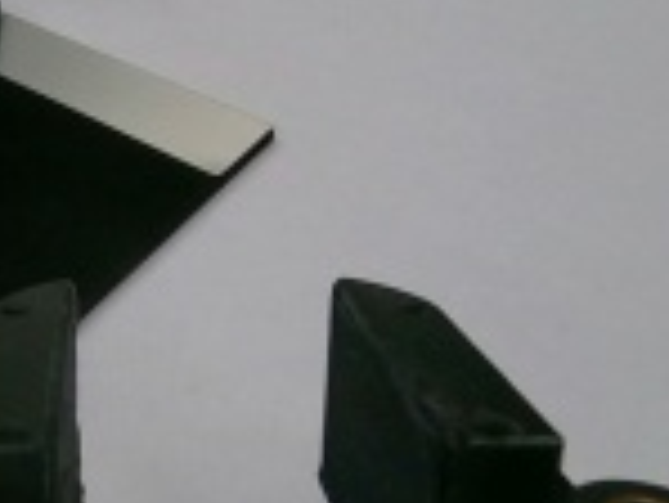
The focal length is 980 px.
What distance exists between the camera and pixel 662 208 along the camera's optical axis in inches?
11.48

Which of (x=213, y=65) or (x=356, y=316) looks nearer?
(x=356, y=316)

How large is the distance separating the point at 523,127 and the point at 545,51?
0.04m

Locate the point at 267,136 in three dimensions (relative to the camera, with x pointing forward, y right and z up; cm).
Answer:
(29.7, -2.1, 3.4)

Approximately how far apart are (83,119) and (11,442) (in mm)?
241

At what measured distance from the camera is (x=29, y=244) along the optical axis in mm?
258

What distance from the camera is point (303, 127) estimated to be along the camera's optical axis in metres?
0.30

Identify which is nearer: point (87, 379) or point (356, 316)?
point (356, 316)

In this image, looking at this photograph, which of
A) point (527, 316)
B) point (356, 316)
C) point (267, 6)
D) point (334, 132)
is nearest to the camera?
point (356, 316)

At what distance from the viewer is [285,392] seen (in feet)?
0.77

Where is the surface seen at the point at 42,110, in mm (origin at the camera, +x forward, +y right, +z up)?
(298, -91, 45)

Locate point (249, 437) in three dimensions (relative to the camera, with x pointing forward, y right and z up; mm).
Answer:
(224, -20, -43)

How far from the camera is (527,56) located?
33.7cm

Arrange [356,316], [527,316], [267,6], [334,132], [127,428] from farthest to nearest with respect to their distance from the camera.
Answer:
[267,6]
[334,132]
[527,316]
[127,428]
[356,316]

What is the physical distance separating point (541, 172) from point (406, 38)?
74 mm

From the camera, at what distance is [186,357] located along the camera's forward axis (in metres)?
0.24

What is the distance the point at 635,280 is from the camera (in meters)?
0.27

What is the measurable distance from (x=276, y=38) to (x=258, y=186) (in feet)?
0.24

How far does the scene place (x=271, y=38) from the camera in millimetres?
334

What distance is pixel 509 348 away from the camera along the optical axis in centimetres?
25.1

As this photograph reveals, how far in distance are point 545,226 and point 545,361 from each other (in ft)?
0.15
